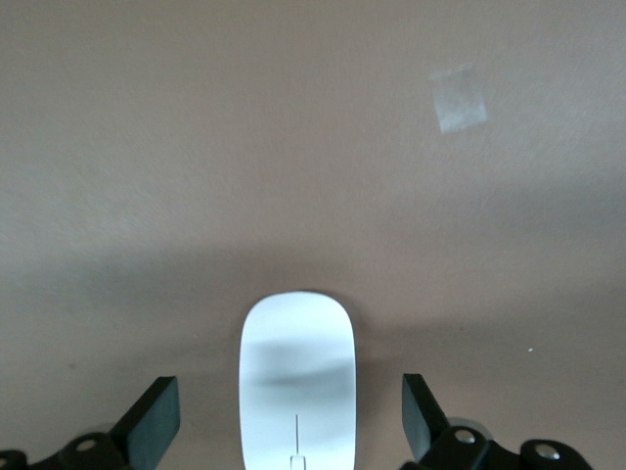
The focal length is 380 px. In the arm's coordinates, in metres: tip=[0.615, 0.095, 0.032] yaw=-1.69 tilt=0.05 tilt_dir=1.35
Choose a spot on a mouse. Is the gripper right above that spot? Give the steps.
Mouse: pixel (296, 380)
Going straight down, the gripper lands at: (299, 352)
Offset right in the picture: about -0.002 m
Offset up in the picture: about -0.014 m
Picture right, in the arm's axes = (cos(yaw), sin(yaw)) = (cos(-1.69), sin(-1.69)) = (-0.119, -0.993)
Picture up, in the arm's axes = (-sin(yaw), cos(yaw)) = (0.993, -0.119)
Move = offset right * picture right + offset up * picture up = -0.002 * (-0.119, -0.993) + (-0.014) * (0.993, -0.119) = (-0.014, 0.004) m
New position = tip + move = (0.615, 0.095) + (-0.014, 0.004) = (0.601, 0.099) m
Distance to move = sqrt((-0.014)^2 + 0.004^2) = 0.015 m
Lined up (within 0.02 m)? 0.015 < 0.02, so yes
